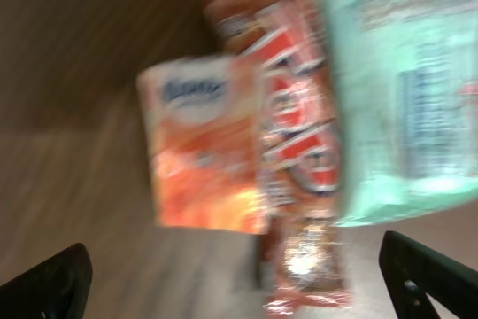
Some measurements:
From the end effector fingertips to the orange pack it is 54 millimetres.
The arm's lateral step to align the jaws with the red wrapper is 36 millimetres to the right.
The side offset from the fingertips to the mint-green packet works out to 85 millimetres to the right.
